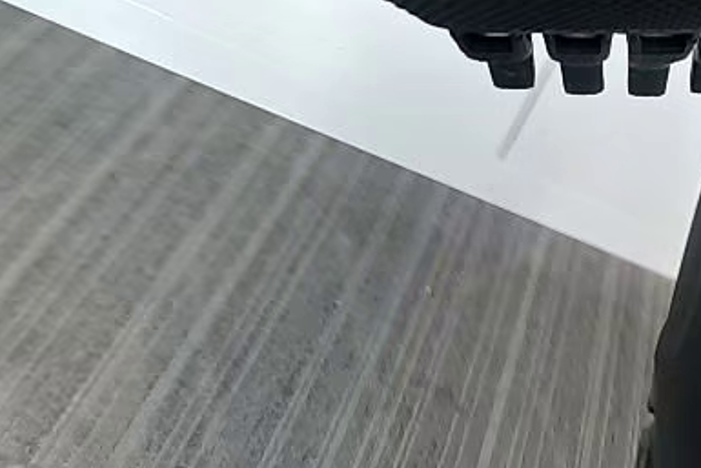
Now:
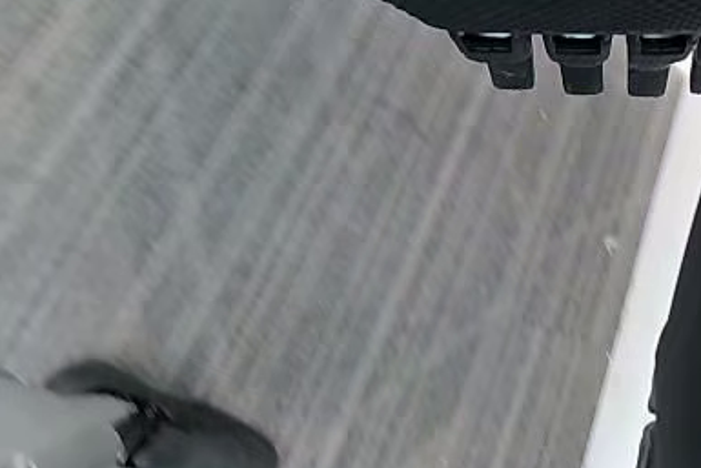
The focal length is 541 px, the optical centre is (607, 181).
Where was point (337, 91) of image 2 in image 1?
[376, 373]
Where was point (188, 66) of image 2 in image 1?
[233, 371]
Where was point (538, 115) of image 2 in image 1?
[568, 363]
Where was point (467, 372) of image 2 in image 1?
out of view
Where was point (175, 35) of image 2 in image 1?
[223, 340]
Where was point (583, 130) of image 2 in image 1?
[613, 370]
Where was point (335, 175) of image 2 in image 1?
out of view
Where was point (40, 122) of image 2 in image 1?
[83, 454]
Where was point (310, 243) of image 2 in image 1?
out of view
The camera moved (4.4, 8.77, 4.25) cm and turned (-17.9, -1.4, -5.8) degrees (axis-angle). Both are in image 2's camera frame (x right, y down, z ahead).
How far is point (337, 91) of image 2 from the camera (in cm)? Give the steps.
Same point in image 1: (376, 373)
Lens distortion: small
With the camera's turn undone = (376, 373) rotated by (17.9, 1.4, 5.8) degrees = (394, 174)
Parallax in y = 174 - 91 = 83 px
Pixels from centre = 174 - 181 = -7 px
Depth = (focal length * move down - pixels from centre * move ahead) / parallax = (541 * 8.77 - (-7) * 4.25) / 83 = (4744.57 - (-29.75)) / 83 = 4774.32 / 83 = 57.5 cm
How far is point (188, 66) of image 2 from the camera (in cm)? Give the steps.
Same point in image 1: (233, 371)
Lens distortion: small
With the camera's turn undone = (233, 371) rotated by (17.9, 1.4, 5.8) degrees = (261, 158)
Parallax in y = 158 - 66 = 92 px
Pixels from centre = 158 - 181 = -23 px
Depth = (focal length * move down - pixels from centre * move ahead) / parallax = (541 * 8.77 - (-23) * 4.25) / 92 = (4744.57 - (-97.75)) / 92 = 4842.32 / 92 = 52.6 cm
